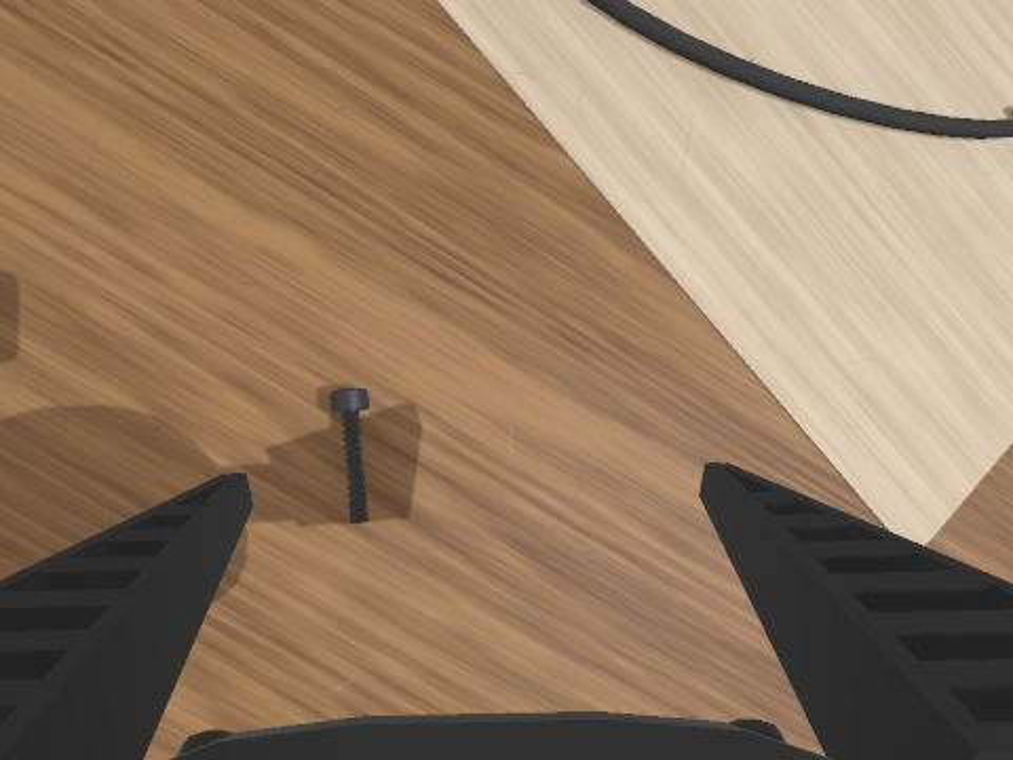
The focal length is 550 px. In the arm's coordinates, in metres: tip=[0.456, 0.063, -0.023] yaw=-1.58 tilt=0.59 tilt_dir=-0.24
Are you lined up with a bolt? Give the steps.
Bolt: at (353, 446)
Going straight down, the gripper lands at: (437, 472)
Offset right in the image: about -0.025 m
Offset up in the image: about 0.009 m
Image right, in the arm's axes = (cos(yaw), sin(yaw)) = (cos(-1.58), sin(-1.58)) = (-0.009, -1.000)
Image up, in the arm's axes = (-sin(yaw), cos(yaw)) = (1.000, -0.009)
Move = offset right * image right + offset up * image up = -0.025 * (-0.009, -1.000) + 0.009 * (1.000, -0.009) = (0.009, 0.025) m
New position = tip + move = (0.456, 0.063) + (0.009, 0.025) = (0.465, 0.088) m
Length of the move = sqrt(0.009^2 + 0.025^2) = 0.027 m
Lined up (within 0.02 m)? 0.027 >= 0.02, so no
